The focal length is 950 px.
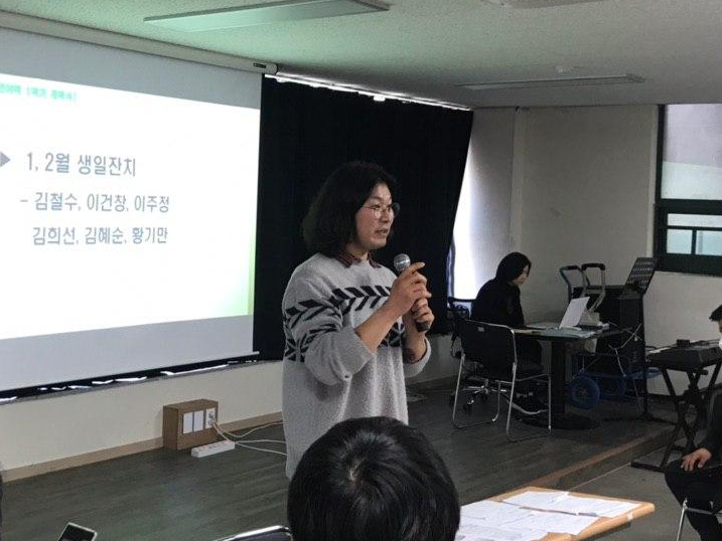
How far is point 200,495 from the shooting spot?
196 inches

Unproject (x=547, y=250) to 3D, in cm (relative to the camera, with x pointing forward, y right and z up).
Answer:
(893, 168, 18)

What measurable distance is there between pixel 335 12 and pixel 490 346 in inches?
126

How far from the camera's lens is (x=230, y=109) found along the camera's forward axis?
241 inches

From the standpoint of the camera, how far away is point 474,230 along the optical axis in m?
9.08

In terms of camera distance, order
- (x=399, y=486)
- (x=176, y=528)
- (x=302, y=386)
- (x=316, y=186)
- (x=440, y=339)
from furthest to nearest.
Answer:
(x=440, y=339)
(x=316, y=186)
(x=176, y=528)
(x=302, y=386)
(x=399, y=486)

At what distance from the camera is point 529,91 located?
7385mm

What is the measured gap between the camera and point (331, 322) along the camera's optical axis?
232 centimetres

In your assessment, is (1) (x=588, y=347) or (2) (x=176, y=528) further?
(1) (x=588, y=347)

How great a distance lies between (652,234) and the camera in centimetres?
846

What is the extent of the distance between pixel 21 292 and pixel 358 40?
7.51ft

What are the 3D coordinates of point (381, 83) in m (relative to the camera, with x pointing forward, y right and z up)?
(7.22, 0.15, 1.41)

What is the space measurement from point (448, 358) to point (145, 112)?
4172mm

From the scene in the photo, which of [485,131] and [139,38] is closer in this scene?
[139,38]

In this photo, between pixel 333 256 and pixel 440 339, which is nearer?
pixel 333 256

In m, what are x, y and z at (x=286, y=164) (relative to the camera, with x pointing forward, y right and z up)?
(6.79, -0.53, 0.76)

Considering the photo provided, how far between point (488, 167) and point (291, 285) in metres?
6.76

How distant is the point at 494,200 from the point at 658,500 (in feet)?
12.7

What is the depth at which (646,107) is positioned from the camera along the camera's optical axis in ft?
27.3

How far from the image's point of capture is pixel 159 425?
5827 mm

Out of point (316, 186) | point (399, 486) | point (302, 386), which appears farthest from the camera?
point (316, 186)

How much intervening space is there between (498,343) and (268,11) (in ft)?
10.8

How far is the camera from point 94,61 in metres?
5.11
